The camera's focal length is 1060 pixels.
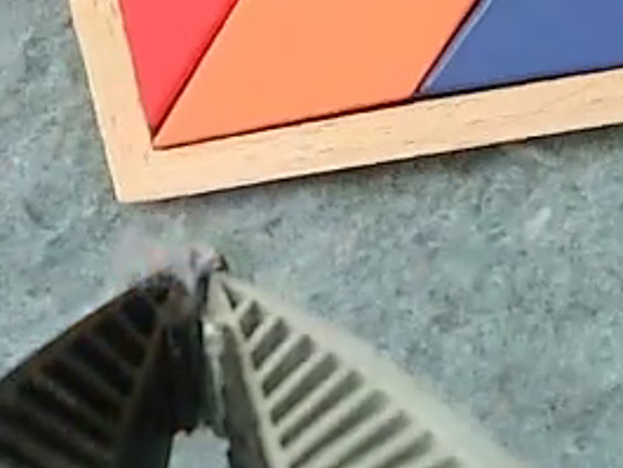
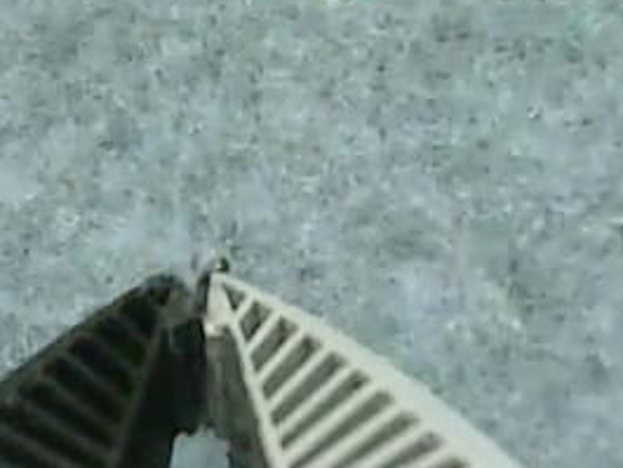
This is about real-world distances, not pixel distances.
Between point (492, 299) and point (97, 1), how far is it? ~64mm
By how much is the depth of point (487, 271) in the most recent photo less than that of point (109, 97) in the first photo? 62mm
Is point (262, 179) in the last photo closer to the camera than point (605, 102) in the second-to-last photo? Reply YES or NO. YES
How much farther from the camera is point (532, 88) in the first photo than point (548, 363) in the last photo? 55mm
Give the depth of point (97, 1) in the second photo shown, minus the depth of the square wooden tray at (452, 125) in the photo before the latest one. -53mm
